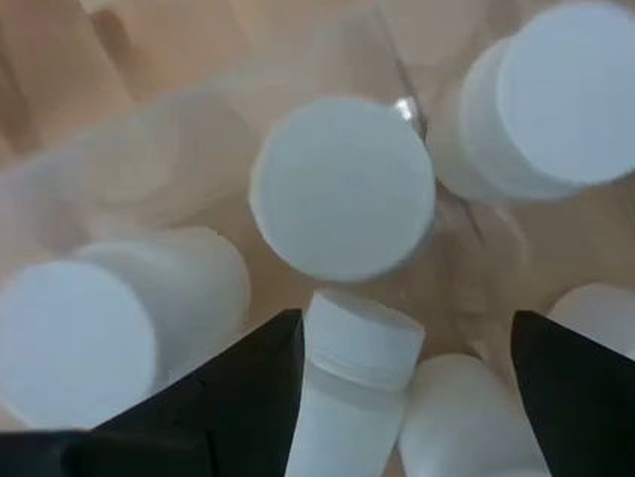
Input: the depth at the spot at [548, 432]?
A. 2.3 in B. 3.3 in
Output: B
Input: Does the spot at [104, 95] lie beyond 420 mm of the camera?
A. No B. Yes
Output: A
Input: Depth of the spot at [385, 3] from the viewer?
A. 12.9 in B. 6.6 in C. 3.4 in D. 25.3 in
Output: B
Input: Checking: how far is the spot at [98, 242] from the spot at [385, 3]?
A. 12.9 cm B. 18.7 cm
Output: A
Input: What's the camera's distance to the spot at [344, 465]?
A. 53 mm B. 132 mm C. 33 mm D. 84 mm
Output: B
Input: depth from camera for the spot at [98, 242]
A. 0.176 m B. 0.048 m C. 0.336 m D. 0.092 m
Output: A
